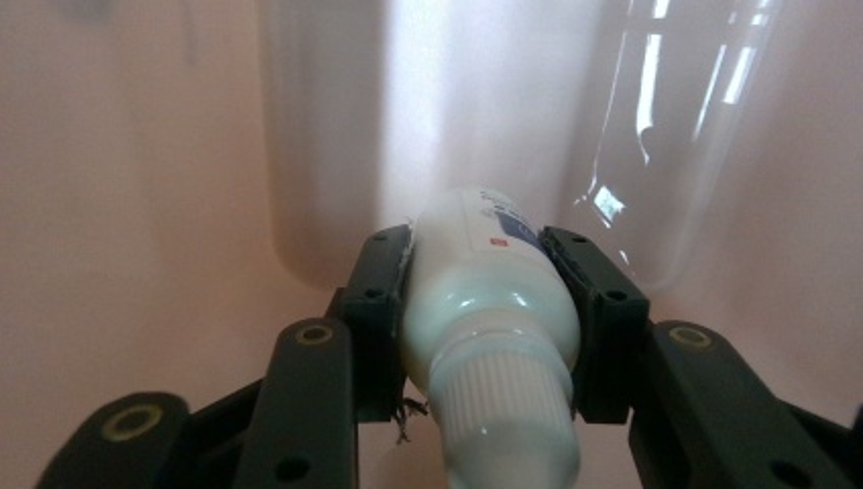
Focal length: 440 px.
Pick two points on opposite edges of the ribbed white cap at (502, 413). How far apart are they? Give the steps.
Physical size ≈ 1.9 cm
Edges: (438, 420), (567, 406)
Size in the image = √((567 - 438)² + (420 - 406)²) = 130 px
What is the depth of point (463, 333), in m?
0.071
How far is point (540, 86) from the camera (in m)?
0.129
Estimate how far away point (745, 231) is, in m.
0.145
